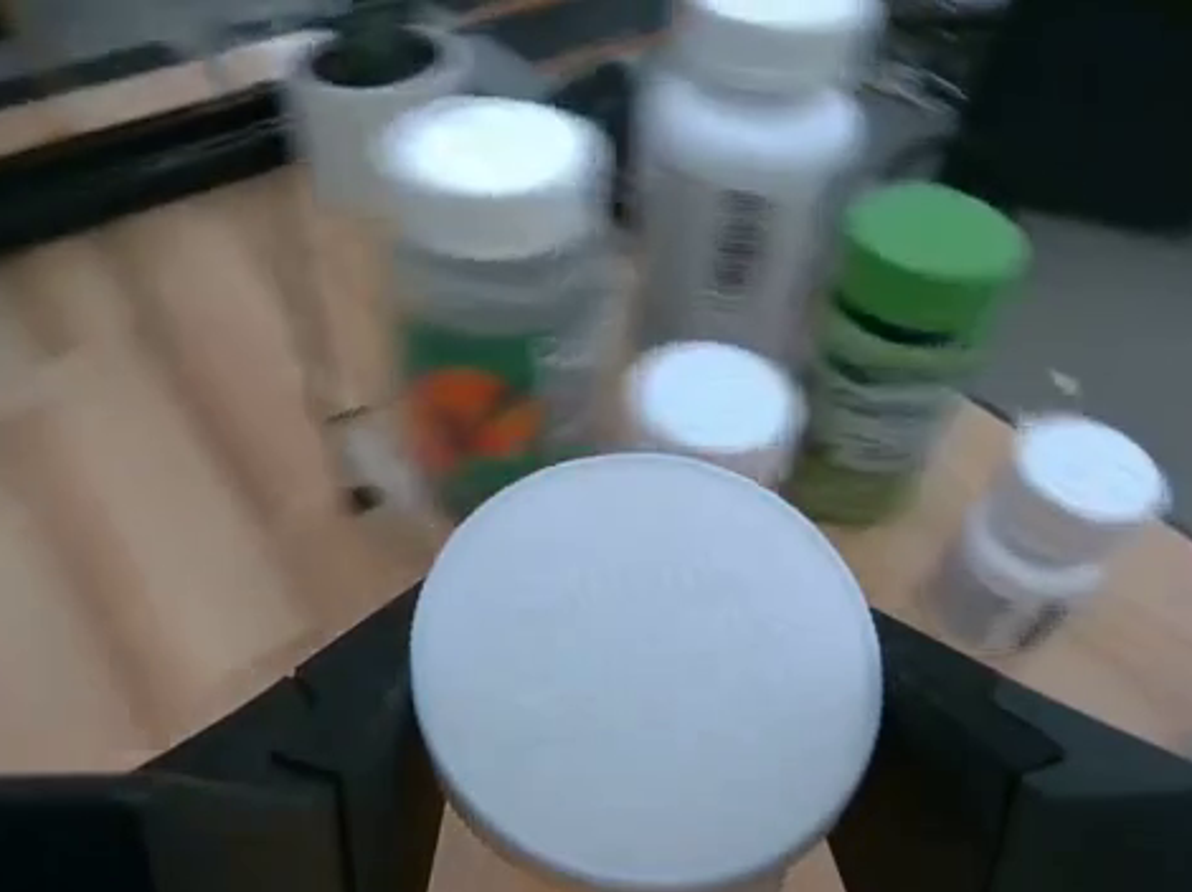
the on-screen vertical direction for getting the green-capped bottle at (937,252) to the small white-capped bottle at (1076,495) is down
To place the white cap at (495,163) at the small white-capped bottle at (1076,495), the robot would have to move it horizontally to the right in the image.
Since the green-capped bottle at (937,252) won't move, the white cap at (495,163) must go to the right in the image to meet it.
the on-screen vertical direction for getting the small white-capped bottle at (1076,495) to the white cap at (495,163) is up
